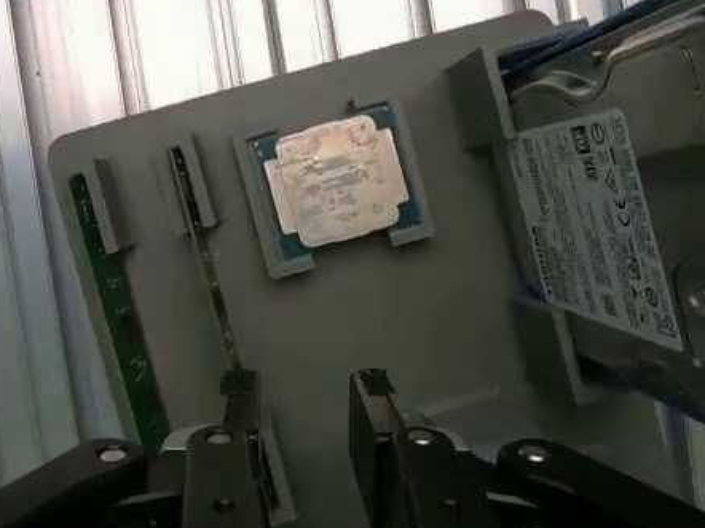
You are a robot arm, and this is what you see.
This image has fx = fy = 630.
The silver processor chip near (330, 182) measures 0.05 m across.
The Euclidean distance from the hard drive near (630, 238) to the silver processor chip near (330, 182) measures 0.10 m.
